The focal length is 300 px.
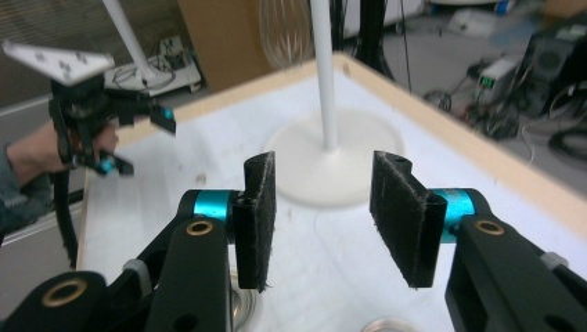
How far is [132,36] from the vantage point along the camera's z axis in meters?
1.91

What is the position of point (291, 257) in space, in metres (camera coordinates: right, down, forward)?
(-0.003, 0.104, 0.336)

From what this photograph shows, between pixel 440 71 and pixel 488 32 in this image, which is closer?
pixel 440 71

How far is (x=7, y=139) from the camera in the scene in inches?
73.09

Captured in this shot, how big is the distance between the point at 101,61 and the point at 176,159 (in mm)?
194

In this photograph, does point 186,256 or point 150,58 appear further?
point 150,58

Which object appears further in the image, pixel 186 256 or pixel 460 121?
pixel 460 121

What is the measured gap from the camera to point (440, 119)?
0.49m

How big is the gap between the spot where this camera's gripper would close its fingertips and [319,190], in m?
0.28

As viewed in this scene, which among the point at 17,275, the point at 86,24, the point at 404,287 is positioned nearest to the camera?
the point at 404,287

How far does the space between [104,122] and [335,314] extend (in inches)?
13.99

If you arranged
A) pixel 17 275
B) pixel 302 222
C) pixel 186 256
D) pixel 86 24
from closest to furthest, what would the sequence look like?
pixel 186 256 < pixel 302 222 < pixel 17 275 < pixel 86 24

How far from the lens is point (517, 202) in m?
0.34

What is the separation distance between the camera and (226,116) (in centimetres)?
56.7

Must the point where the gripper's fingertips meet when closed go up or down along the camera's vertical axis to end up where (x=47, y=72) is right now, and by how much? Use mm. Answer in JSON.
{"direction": "up", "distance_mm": 100}

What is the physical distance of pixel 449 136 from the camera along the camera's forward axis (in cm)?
45.4

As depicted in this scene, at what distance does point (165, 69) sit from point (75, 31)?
0.69 metres

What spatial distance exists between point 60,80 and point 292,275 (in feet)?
1.03

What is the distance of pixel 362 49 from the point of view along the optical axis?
142.2cm

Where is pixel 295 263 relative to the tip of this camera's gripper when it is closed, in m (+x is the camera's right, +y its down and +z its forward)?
(-0.007, 0.102, 0.218)

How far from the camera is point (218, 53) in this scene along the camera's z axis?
180.7 cm

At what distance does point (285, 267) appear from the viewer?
0.33m

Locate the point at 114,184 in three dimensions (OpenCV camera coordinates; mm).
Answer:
(-285, 31, 475)

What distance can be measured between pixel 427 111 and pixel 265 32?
1.54 m

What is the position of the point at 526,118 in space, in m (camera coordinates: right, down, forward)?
(1.113, -0.223, 1.426)

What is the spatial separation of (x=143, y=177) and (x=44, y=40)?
2.33 metres

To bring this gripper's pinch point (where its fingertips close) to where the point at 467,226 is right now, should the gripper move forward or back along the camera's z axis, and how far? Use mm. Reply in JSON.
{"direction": "back", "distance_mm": 49}
